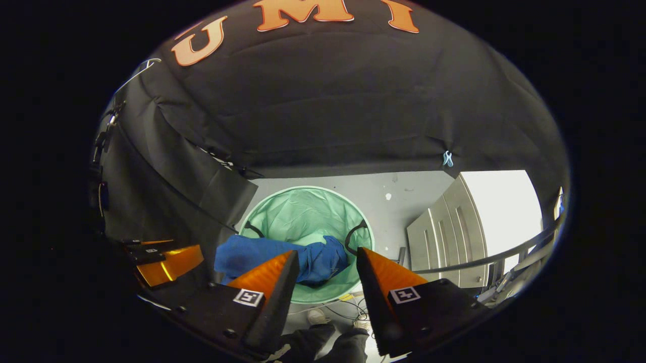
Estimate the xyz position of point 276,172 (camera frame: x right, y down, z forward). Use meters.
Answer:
(-0.346, -0.105, 1.138)

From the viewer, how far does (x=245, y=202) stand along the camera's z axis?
3.756ft

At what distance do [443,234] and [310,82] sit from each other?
0.89 meters

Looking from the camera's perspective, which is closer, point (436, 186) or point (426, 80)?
point (426, 80)

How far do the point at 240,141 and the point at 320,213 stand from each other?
651 millimetres

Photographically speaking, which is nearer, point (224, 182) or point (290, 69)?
point (290, 69)

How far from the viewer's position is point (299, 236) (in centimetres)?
81.7

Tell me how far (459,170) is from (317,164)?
4.359 feet

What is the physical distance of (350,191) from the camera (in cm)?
118.2

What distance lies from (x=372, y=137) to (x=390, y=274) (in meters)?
0.95

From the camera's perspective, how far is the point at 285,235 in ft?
2.20

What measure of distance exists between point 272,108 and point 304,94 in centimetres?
17.1

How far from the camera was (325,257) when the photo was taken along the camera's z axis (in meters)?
0.74

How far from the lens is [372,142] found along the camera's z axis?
3.122ft

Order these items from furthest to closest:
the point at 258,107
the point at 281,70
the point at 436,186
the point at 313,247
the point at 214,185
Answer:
the point at 436,186
the point at 214,185
the point at 313,247
the point at 258,107
the point at 281,70

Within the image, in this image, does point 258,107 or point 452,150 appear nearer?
point 258,107

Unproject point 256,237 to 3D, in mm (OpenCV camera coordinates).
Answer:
(-227, 195, 480)

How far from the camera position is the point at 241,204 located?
1.13 meters

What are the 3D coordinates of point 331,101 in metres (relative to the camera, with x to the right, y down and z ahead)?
(0.035, -0.455, 0.681)

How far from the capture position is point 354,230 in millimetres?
499

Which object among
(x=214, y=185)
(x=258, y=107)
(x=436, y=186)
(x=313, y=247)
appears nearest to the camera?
(x=258, y=107)

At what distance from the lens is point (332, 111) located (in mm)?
734

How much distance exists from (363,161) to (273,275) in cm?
109.3
